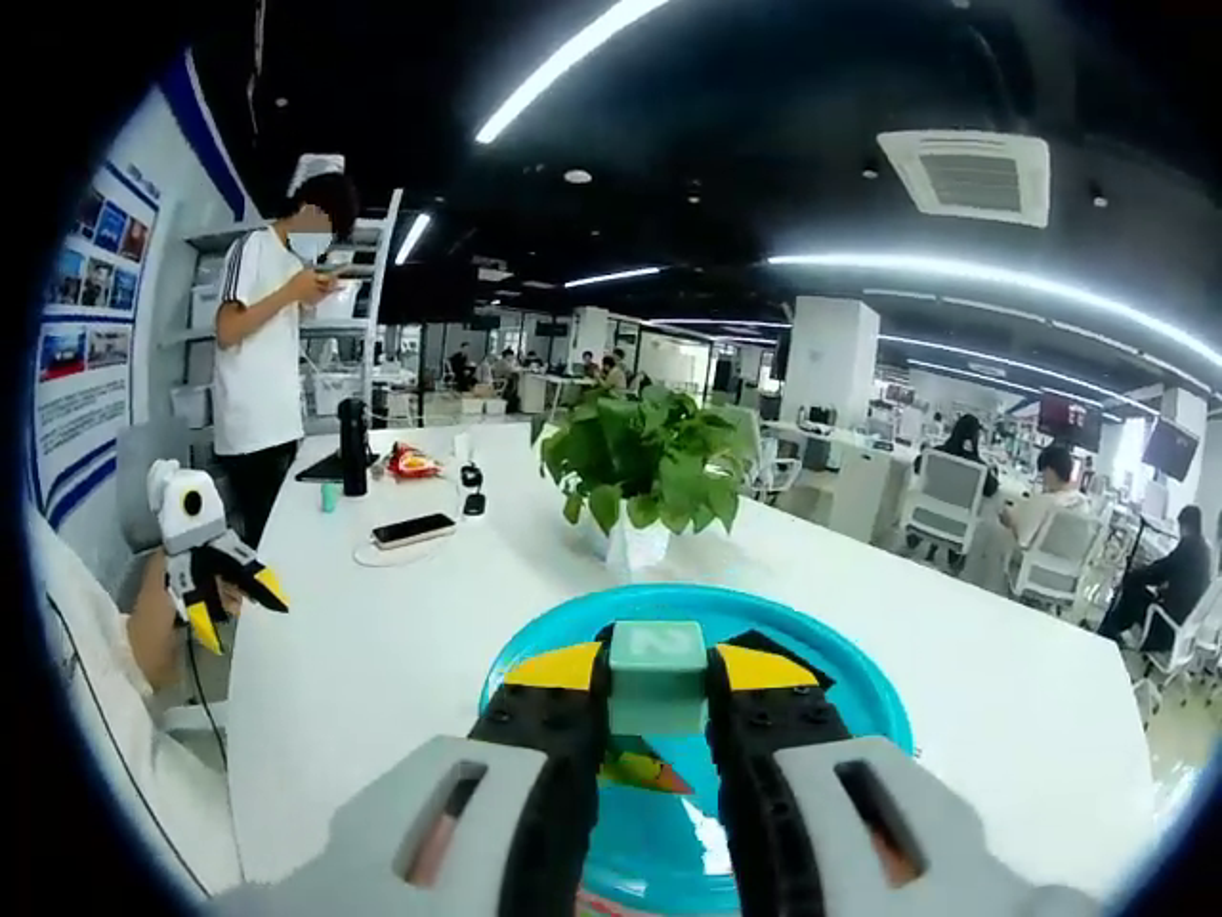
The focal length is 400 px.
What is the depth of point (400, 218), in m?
3.149
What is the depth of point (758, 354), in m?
5.717
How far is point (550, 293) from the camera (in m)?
5.899
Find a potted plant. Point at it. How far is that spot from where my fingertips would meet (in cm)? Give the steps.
Where the fingertips would meet: at (677, 630), depth ≈ 12.8 cm
Potted plant: at (655, 463), depth ≈ 58.3 cm
Ahead = object depth − fingertip depth = 58.3 − 12.8 = 45.5 cm
Right of the fingertips ≈ 0.6 cm
Down from the fingertips ≈ -6.0 cm
Total distance = √(ahead² + right² + down²) = √(45.5² + 0.6² + (-6.0)²) = 45.9 cm
